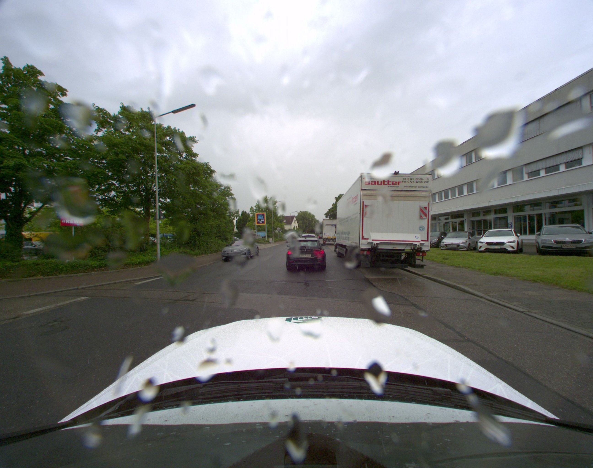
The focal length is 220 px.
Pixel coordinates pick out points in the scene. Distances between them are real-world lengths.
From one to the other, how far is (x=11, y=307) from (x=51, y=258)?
6005 millimetres

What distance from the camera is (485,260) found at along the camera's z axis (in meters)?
10.0

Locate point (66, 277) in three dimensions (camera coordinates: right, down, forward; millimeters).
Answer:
(-9639, 1818, 9122)

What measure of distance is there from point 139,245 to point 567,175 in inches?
1226

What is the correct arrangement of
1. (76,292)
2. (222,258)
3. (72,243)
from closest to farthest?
(76,292)
(72,243)
(222,258)

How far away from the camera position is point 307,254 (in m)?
9.14

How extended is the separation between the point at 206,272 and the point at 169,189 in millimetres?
8467

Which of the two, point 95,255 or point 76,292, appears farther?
point 95,255

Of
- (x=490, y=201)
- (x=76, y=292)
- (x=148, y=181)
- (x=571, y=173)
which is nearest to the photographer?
(x=76, y=292)

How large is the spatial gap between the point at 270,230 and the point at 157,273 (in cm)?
4251

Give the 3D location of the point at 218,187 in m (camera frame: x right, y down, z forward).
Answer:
(-8.80, -4.77, 23.76)

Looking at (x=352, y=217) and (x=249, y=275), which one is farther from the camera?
(x=352, y=217)

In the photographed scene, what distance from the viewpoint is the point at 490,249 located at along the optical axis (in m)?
12.9

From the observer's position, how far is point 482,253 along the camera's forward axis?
12220mm

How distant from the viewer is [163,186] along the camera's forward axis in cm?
1376

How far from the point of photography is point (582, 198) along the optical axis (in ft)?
54.0

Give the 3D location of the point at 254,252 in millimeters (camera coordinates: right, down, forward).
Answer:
(-3635, 1520, 17437)

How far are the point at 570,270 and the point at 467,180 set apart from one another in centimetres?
2527

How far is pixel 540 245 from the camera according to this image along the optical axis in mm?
11139

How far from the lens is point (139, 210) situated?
18.0m

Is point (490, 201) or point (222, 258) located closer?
point (222, 258)

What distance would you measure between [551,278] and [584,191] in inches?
593

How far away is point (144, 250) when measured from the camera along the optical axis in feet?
46.3
